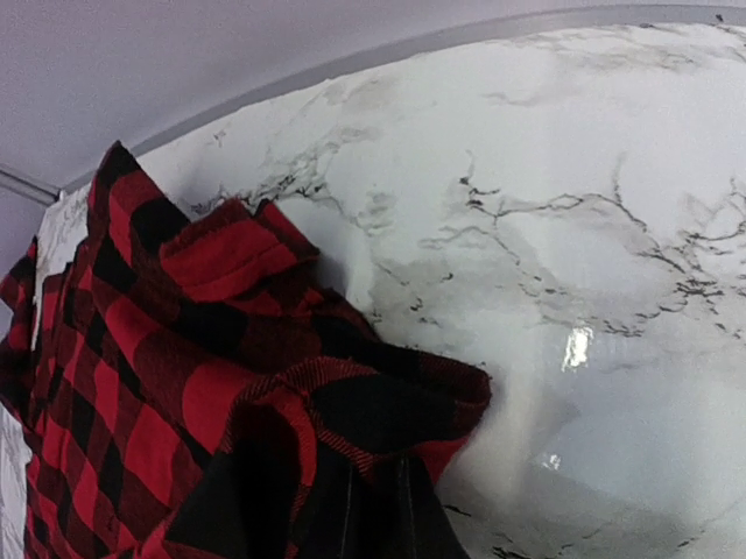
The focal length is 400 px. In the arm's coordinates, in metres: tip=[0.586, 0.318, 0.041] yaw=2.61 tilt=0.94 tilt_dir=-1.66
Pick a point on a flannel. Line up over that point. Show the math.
Flannel: at (211, 408)
Going straight down, the gripper lands at: (408, 469)
Error right in the picture ≈ -0.052 m
Error up in the picture ≈ 0.018 m
Picture right, in the arm's axes = (cos(yaw), sin(yaw)) = (cos(2.61), sin(2.61)) = (-0.862, 0.507)
Picture up, in the arm's axes = (-sin(yaw), cos(yaw)) = (-0.507, -0.862)
Move = error right × picture right + error up × picture up = -0.052 × (-0.862, 0.507) + 0.018 × (-0.507, -0.862) = (0.036, -0.042) m
Goal = tip + move = (0.586, 0.318) + (0.036, -0.042) = (0.622, 0.276) m
Length of the move = √(0.036² + (-0.042)²) = 0.055 m
Lined up before moving (within 0.02 m)? 0.055 ≥ 0.02, so no
